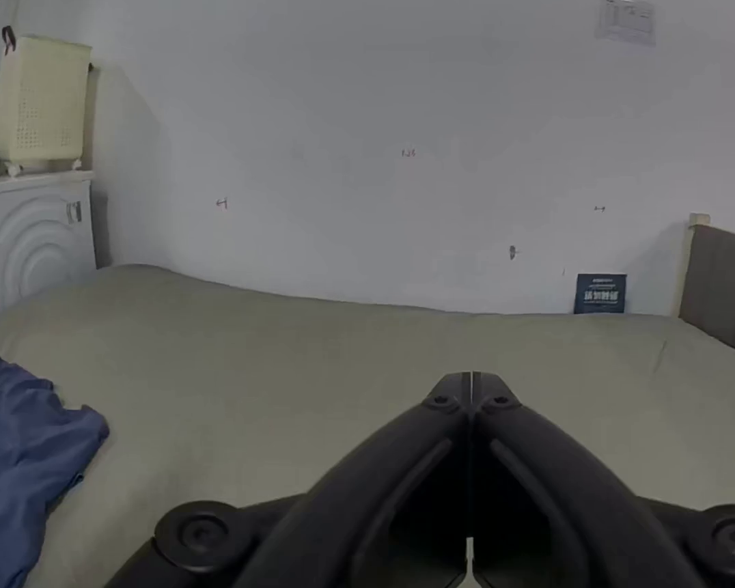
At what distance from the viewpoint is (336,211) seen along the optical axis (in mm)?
1190

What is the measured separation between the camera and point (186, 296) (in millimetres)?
1165

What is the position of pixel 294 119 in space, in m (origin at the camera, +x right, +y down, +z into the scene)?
(-0.249, -0.523, 1.130)

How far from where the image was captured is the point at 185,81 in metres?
1.176

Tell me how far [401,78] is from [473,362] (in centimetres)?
81.6

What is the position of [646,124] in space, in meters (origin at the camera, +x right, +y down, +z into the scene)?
(0.845, -0.501, 0.888)

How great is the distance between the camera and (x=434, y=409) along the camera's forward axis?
96mm

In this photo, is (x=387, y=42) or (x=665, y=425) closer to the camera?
(x=665, y=425)

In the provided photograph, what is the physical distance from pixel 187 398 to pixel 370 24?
1.086 metres

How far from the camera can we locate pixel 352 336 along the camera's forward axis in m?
0.985

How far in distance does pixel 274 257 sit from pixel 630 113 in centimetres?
124.1

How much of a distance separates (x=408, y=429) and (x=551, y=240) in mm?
1143

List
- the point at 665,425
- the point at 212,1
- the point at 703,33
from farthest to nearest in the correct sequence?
the point at 212,1
the point at 703,33
the point at 665,425

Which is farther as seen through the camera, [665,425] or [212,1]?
[212,1]

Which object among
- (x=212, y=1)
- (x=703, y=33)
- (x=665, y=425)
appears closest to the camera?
(x=665, y=425)

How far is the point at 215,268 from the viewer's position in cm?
135.5

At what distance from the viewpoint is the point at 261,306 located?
115.4cm

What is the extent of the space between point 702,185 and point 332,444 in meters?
1.308

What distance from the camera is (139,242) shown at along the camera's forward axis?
1.422m

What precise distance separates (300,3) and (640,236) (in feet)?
4.428

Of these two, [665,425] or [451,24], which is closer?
[665,425]

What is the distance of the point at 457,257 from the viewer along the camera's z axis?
1154mm

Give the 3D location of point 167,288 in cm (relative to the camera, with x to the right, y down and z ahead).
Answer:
(-66.1, 1.2, 120.7)
